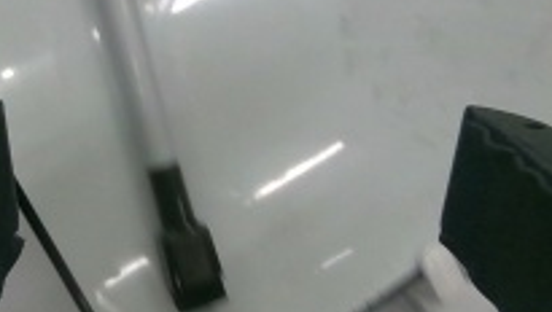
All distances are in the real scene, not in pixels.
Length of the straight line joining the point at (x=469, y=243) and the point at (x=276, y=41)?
About 11.1 cm.
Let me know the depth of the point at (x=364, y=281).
About 20.7 cm.
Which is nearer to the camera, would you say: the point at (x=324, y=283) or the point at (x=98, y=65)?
The point at (x=98, y=65).
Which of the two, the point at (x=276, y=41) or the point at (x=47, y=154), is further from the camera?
The point at (x=276, y=41).
